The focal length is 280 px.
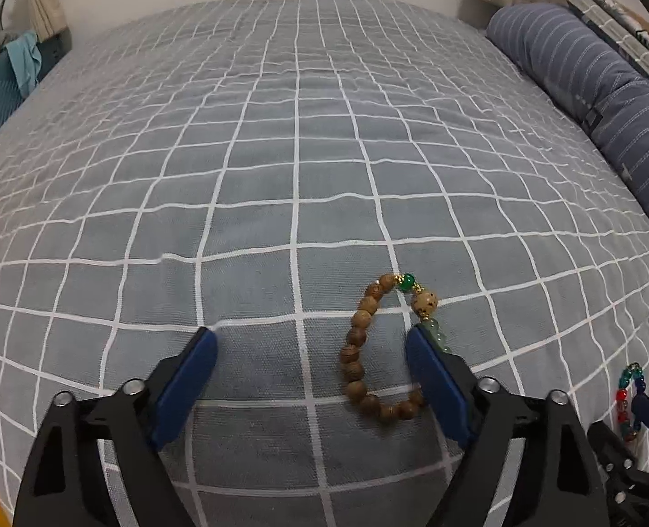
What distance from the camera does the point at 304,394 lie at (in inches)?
3.88

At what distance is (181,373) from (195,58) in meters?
0.488

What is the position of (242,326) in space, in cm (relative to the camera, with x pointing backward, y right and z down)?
(-11.3, -3.4, 2.7)

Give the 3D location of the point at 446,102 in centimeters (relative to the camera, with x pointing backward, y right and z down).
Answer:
(-28.2, 15.5, -20.0)

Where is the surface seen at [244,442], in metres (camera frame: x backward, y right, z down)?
(-0.086, -0.029, 0.067)

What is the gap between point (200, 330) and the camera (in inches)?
3.95

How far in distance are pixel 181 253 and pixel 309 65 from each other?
0.317 m

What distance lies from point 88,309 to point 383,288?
0.501 ft

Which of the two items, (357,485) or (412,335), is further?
(412,335)

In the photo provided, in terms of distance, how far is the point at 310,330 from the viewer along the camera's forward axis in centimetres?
11.4

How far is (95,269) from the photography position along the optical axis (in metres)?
0.120

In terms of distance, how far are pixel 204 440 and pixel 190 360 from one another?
0.116ft

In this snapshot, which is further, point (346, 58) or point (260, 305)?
point (346, 58)

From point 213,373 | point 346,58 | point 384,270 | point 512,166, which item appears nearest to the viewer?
point 213,373

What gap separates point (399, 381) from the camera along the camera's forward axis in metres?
0.103

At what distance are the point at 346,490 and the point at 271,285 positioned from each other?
0.094 meters

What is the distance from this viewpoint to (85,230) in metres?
0.133

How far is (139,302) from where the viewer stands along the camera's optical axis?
11.5cm

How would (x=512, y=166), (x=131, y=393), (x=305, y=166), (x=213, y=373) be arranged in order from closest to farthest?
(x=131, y=393), (x=213, y=373), (x=305, y=166), (x=512, y=166)

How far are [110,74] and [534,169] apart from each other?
722mm

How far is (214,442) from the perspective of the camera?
0.276 feet

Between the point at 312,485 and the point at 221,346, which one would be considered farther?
the point at 221,346

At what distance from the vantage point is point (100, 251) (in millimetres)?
127
